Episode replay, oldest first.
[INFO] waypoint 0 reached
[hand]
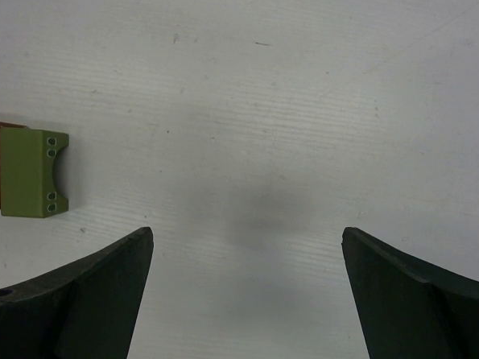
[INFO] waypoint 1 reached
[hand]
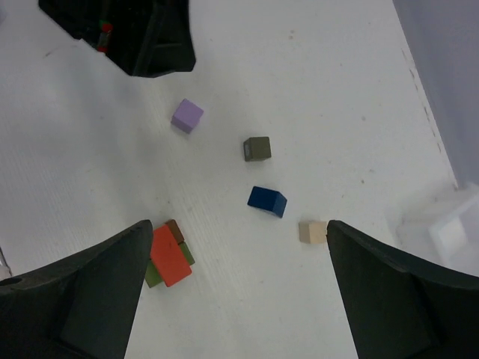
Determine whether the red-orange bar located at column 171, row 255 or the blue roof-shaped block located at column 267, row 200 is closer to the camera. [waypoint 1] The red-orange bar
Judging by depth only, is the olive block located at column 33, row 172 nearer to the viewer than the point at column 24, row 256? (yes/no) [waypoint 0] Yes
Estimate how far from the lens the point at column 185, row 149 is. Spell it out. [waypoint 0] Two hundred thirty-eight millimetres
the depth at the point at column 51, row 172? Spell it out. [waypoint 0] Two hundred twenty-four millimetres
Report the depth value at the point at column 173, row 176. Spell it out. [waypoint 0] Two hundred thirty-nine millimetres
